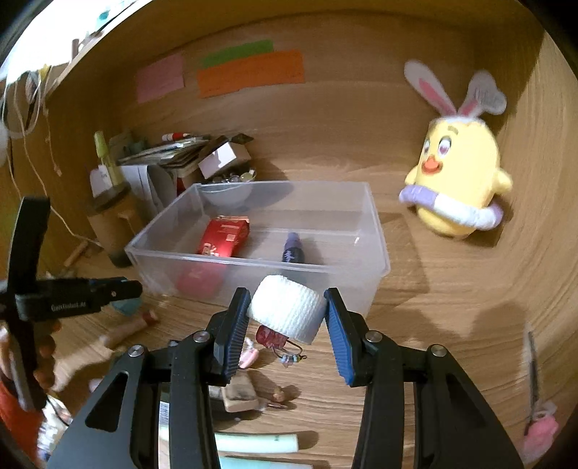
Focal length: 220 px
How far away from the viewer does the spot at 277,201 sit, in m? roughly 0.311m
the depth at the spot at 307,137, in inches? roughly 14.5in
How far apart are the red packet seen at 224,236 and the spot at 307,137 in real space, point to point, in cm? roughly 22.9cm
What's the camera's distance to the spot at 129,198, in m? roughly 0.270m
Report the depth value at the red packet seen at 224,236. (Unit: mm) roughly 290mm
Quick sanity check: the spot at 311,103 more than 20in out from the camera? nope
